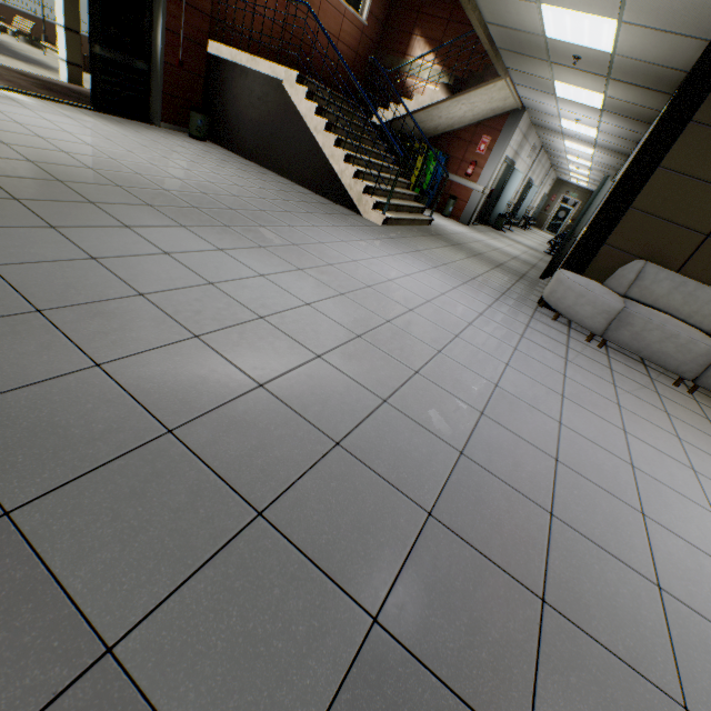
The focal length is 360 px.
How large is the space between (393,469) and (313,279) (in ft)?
6.87

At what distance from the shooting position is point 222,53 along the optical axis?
710 cm

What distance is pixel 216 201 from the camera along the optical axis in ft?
13.9

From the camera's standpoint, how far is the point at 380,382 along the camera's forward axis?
2.21 meters

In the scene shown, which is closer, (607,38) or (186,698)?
(186,698)

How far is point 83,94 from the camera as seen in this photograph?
7.30 meters

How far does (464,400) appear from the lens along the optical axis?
2377 mm

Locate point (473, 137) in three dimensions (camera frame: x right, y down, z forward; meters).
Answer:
(3.50, -6.45, 10.51)

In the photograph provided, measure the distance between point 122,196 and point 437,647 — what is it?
13.5 ft

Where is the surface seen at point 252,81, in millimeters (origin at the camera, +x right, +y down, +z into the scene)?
(-2040, -5437, 7059)

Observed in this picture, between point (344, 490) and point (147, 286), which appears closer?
point (344, 490)

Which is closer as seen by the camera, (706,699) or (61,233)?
(706,699)

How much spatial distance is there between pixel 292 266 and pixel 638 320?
4.10 meters

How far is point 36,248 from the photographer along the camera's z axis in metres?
2.16

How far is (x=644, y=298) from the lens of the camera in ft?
15.2

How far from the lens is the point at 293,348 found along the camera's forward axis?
2.21 metres

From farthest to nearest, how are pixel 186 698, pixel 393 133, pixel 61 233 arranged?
pixel 393 133 → pixel 61 233 → pixel 186 698

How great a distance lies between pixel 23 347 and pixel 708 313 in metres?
6.47

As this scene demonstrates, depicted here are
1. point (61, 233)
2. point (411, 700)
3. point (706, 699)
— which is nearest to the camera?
point (411, 700)

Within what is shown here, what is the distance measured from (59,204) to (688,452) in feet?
17.6

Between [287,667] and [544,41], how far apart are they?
26.0 feet

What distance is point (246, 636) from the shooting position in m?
0.96

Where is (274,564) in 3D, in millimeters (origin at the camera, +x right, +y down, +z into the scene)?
(-258, 670, 1137)
